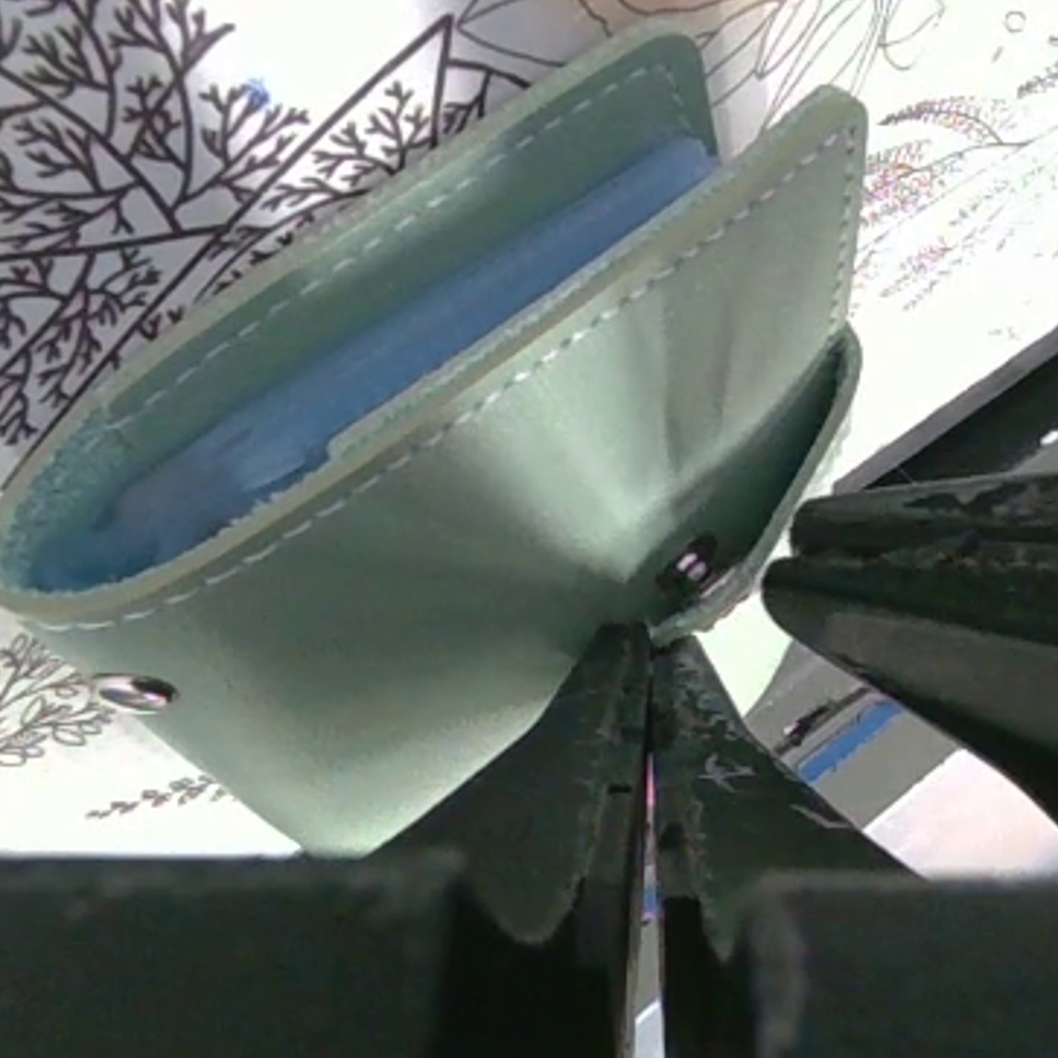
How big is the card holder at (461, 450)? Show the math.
True span ~ 8.0 cm
Opposite edges: (109, 698), (858, 193)
Apparent span = sqrt((858 - 109)**2 + (698 - 193)**2) = 903 px
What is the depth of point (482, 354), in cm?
9.9
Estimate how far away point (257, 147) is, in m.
0.093
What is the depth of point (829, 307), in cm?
13.1
